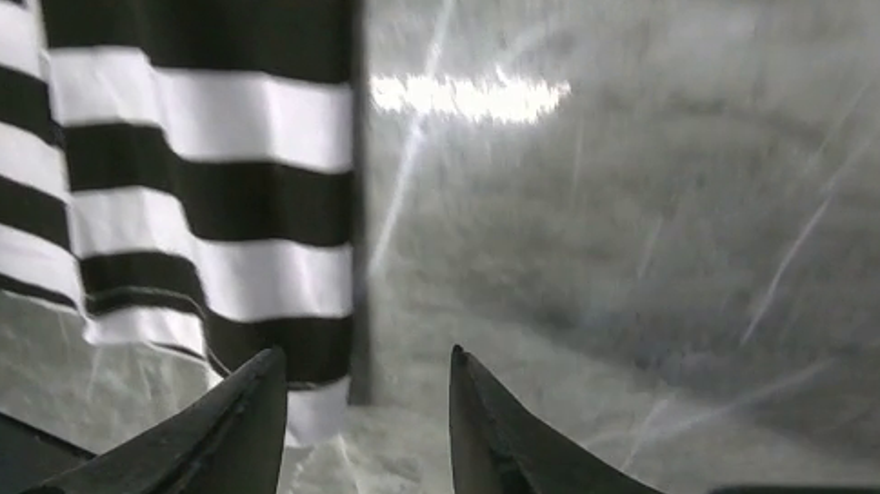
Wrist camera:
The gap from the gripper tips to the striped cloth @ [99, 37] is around 0.107 metres.
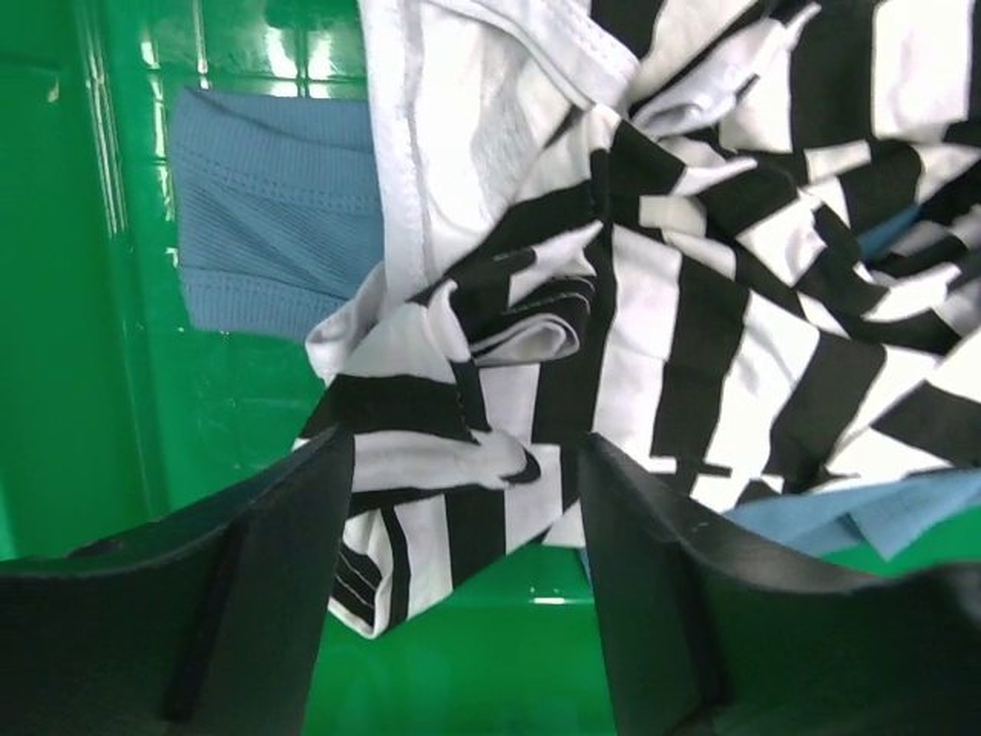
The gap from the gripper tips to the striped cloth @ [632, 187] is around 0.077 metres.
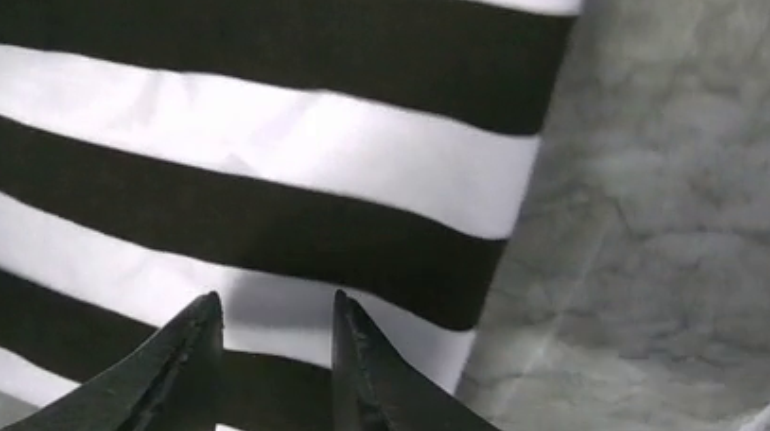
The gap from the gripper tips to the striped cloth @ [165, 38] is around 0.058 metres.
